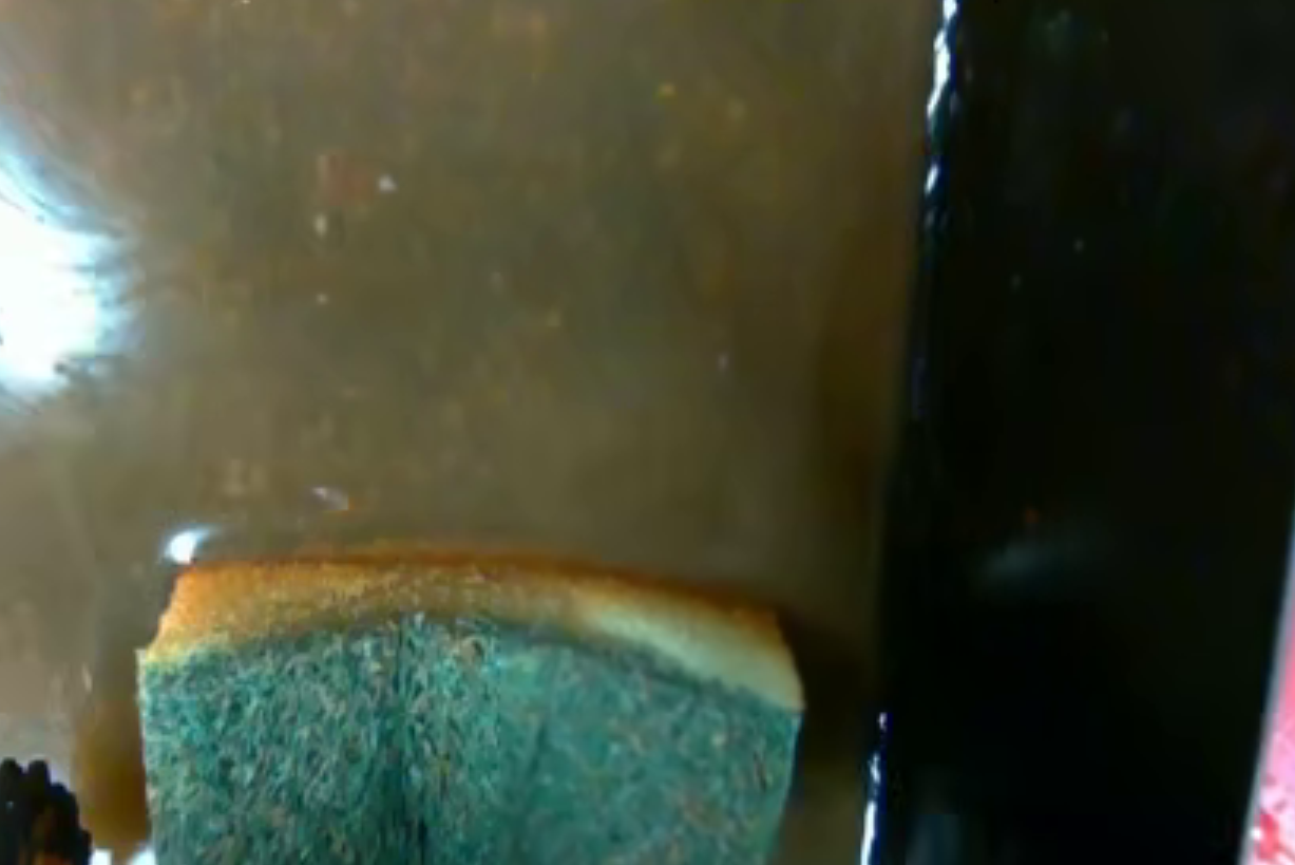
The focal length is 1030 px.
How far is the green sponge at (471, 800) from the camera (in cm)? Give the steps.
Actual span ≈ 6.1 cm
Edge pixels: (150, 800), (783, 800)
Span in pixels = 783 - 150 = 633 px
Depth = focal length × actual span / span in pixels = 1030 × 6.1 / 633 = 9.9 cm
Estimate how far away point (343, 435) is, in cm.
10.0
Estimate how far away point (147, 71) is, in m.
0.09
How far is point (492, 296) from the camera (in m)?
0.10
